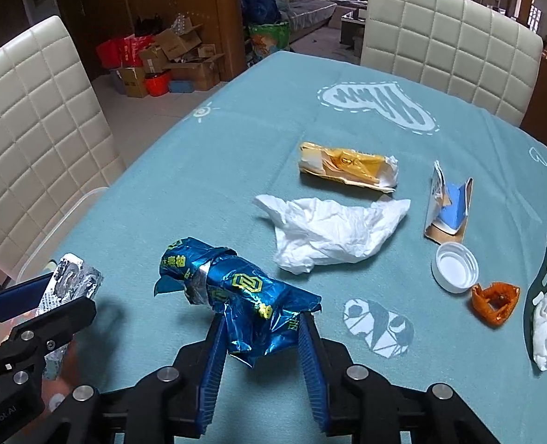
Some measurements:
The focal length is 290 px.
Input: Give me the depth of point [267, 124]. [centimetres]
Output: 30.6
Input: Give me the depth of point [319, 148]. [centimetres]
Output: 24.8
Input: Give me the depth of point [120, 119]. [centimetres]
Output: 187.8
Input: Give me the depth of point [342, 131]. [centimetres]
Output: 29.7
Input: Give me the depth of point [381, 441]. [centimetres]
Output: 4.6
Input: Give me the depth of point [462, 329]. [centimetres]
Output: 15.9
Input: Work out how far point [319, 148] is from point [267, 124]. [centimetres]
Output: 8.7
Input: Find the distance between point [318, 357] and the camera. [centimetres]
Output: 8.3
